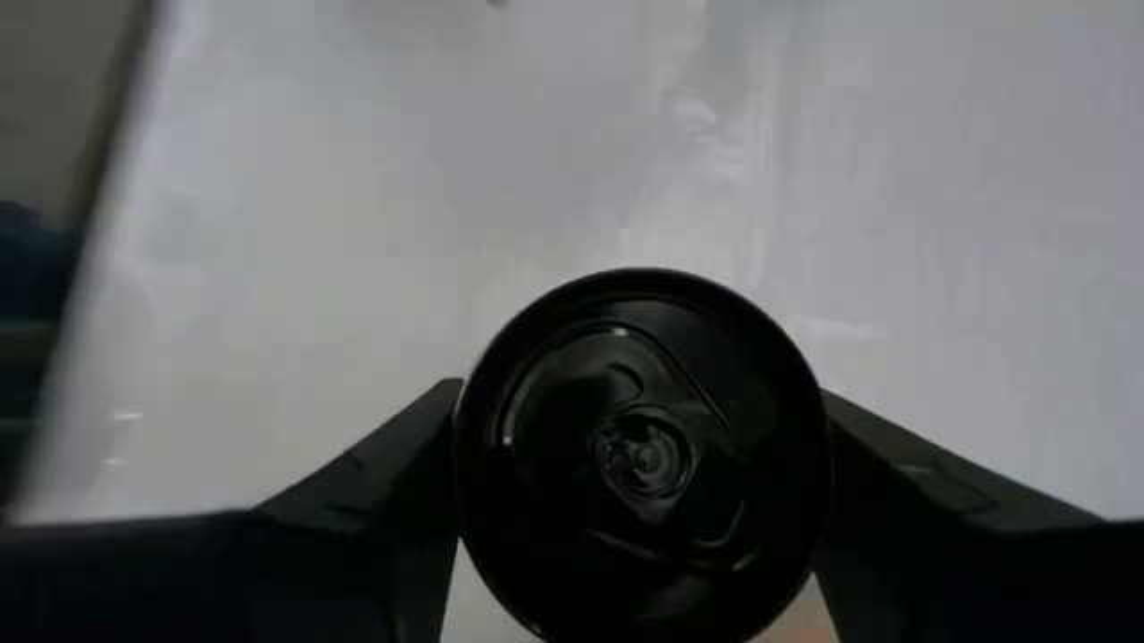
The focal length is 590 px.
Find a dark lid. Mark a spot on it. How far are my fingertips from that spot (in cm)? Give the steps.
Where the fingertips would meet: pixel (624, 421), depth ≈ 10.9 cm
Dark lid: pixel (640, 445), depth ≈ 9.2 cm
Ahead = object depth - fingertip depth = 9.2 - 10.9 = -1.7 cm
Right of the fingertips ≈ 0.1 cm
Down from the fingertips ≈ 0.1 cm
Distance = sqrt(ahead^2 + right^2 + down^2) = sqrt((-1.7)^2 + 0.1^2 + 0.1^2) = 1.7 cm
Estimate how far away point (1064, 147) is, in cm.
32.0
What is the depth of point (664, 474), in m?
0.091
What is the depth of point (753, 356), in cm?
9.5
